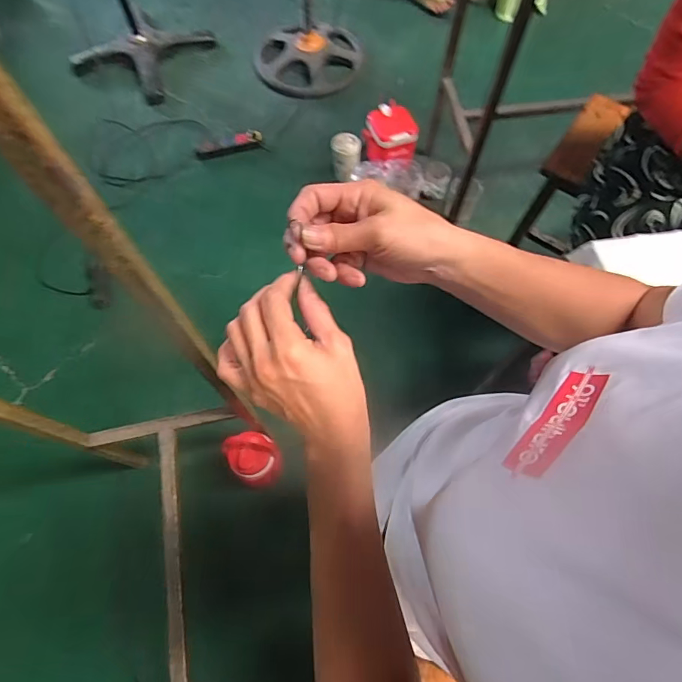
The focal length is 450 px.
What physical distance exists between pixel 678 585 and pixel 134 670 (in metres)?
1.348

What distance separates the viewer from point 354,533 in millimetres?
305

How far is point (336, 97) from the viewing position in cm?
197.4

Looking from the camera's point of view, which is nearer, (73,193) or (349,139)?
(73,193)

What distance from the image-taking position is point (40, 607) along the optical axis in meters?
1.156

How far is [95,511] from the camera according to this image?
3.949 feet

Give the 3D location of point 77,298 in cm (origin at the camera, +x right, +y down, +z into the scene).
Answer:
(-88.3, -14.2, 150.7)

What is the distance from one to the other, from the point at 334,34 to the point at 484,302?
2237 millimetres

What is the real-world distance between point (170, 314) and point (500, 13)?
2489mm

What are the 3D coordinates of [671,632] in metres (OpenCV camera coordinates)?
(0.108, 0.096, 0.147)

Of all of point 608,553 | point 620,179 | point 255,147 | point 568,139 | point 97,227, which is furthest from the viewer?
point 255,147

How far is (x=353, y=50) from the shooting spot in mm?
2022

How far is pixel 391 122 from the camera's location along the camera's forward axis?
163.2cm

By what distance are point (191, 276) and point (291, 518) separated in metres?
0.861

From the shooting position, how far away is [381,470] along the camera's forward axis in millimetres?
508

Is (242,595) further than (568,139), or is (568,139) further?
(242,595)

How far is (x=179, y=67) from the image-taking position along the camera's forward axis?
2.025 meters

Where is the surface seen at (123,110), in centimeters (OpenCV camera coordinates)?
(-90.8, -96.5, 187.5)

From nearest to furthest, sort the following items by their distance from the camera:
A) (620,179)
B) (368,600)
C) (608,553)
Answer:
(608,553) → (368,600) → (620,179)

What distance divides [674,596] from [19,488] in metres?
1.486

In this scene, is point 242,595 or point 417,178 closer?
point 242,595

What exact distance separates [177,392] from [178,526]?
0.787 metres

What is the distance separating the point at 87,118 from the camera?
5.920ft
